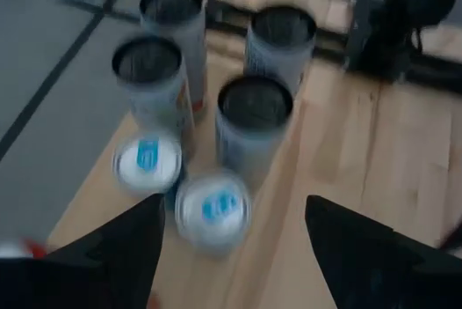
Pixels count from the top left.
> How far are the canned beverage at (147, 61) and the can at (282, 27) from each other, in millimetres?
I'd say 115 mm.
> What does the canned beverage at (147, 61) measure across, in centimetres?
Somewhere near 4.8 cm.
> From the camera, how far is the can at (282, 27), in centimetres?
The camera is 23.8 cm from the can at (282, 27).
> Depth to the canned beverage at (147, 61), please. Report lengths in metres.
That's 0.218 m.
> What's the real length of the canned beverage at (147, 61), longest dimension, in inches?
Roughly 3.5 in.
